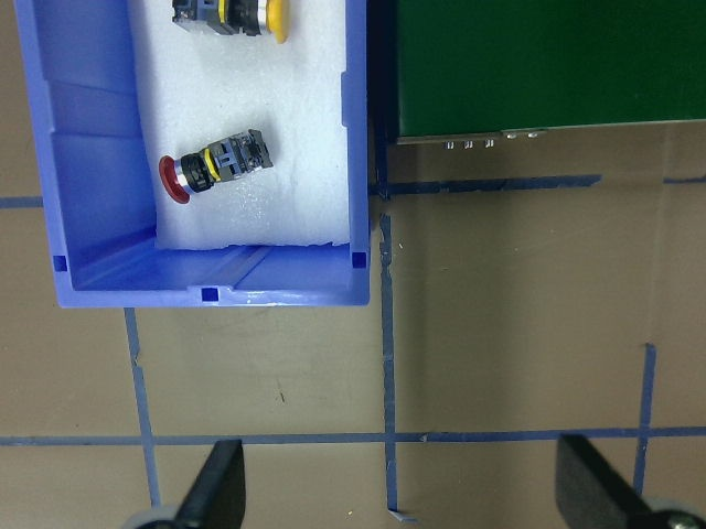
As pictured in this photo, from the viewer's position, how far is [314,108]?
40.0 centimetres

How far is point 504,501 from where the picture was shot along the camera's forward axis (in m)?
0.505

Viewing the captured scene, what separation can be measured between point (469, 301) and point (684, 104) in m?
0.218

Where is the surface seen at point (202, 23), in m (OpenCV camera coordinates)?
(-0.114, -0.176, 0.372)

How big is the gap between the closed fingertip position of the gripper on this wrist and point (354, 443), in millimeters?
353

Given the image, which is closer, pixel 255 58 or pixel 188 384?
pixel 255 58

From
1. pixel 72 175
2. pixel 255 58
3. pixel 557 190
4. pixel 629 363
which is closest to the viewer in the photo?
pixel 72 175

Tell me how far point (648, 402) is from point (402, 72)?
0.377 m

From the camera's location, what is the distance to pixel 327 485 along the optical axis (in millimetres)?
505

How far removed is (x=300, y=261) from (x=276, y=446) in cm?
20.8

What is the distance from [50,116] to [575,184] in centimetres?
39.0

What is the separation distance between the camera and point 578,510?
0.130 m

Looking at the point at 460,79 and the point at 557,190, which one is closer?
the point at 460,79

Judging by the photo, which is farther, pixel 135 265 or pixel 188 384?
pixel 188 384

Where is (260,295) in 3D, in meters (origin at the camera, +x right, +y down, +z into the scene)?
(-0.063, 0.021, 0.329)

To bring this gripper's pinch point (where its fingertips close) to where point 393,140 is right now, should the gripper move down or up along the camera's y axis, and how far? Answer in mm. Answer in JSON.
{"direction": "up", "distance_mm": 147}

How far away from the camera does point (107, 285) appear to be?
0.346m

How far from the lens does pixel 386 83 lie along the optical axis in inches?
14.13

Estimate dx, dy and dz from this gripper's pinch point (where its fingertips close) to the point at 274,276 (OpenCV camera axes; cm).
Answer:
(-7.2, -4.9, 20.6)

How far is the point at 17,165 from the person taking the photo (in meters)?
0.442

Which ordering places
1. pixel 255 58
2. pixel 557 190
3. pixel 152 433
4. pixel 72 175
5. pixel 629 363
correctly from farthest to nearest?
pixel 152 433 > pixel 629 363 > pixel 557 190 > pixel 255 58 > pixel 72 175

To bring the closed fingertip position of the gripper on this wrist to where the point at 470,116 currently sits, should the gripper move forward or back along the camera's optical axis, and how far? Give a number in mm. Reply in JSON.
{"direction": "forward", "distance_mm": 192}

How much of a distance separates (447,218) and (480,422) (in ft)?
0.653

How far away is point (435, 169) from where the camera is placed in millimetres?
429

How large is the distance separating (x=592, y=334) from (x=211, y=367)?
35.2 centimetres

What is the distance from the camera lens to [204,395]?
48.7cm

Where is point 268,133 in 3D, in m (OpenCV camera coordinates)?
(-0.071, -0.103, 0.405)
